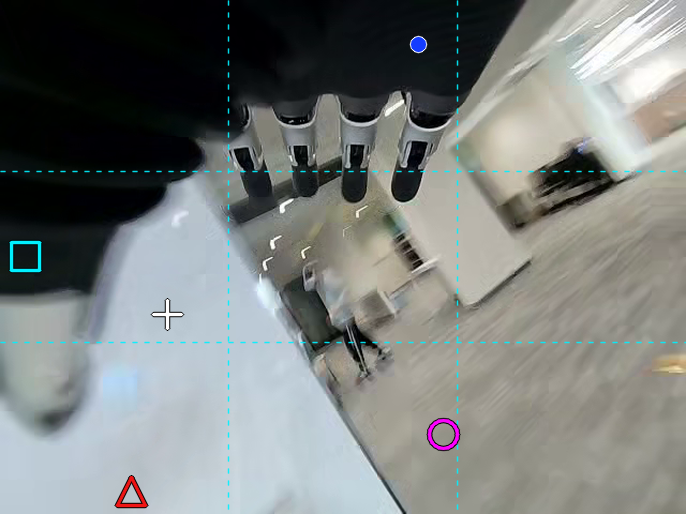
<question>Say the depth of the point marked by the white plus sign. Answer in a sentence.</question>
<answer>I'd estimate 54.3cm.</answer>
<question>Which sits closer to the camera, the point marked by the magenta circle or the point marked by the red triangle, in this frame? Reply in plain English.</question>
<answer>The point marked by the red triangle, by the look of it.</answer>
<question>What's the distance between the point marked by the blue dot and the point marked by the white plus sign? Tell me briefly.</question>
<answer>Around 56.1cm, point to point.</answer>
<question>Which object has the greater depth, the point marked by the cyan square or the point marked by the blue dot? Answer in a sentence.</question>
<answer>The more distant is the point marked by the cyan square.</answer>
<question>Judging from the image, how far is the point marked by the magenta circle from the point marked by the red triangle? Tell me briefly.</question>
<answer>159.5cm or so.</answer>
